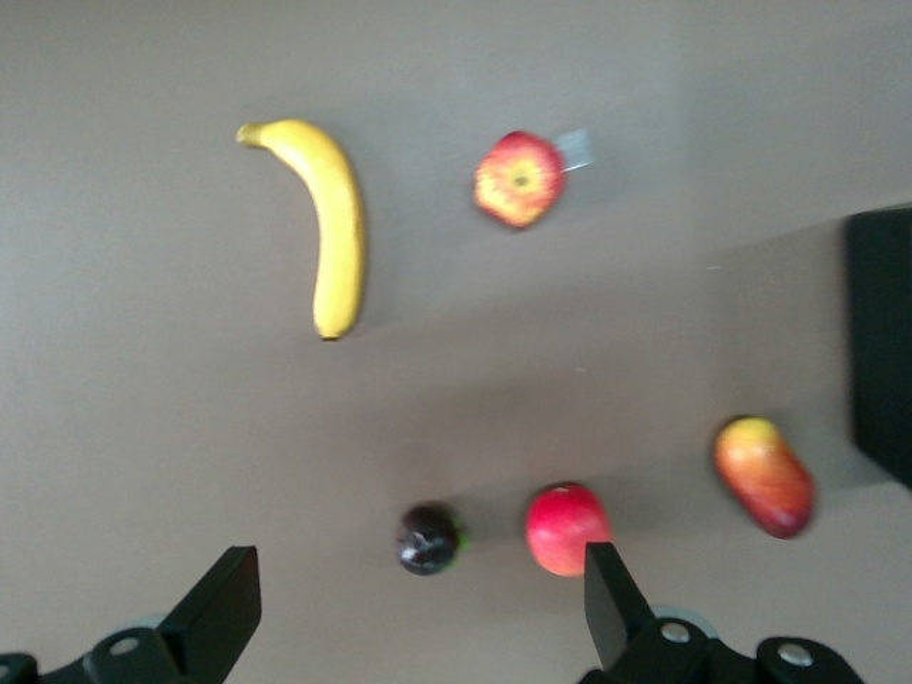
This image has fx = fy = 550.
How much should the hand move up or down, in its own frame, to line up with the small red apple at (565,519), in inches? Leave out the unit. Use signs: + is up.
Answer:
-4.5
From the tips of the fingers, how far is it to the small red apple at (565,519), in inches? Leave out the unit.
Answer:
13.6
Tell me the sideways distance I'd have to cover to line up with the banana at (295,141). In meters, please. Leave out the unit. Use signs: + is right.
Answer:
-0.123
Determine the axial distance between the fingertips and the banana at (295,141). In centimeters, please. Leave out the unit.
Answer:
29.9
